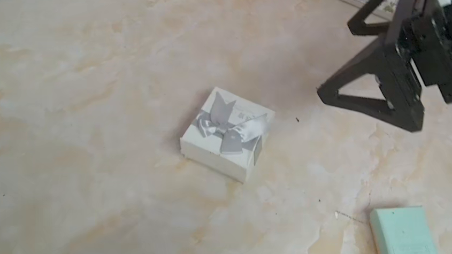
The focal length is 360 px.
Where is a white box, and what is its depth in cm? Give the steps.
Pixel: (227, 133)
Edges: (210, 167), (242, 98)
Apparent span = sqrt((242 - 210)^2 + (167 - 98)^2) = 76 px
True span: about 7.7 cm
Depth = focal length * true span / apparent span = 360 * 7.7 / 76 = 36.5 cm
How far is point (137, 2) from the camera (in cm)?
51.5
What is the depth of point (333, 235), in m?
0.359
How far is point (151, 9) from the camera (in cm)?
50.9
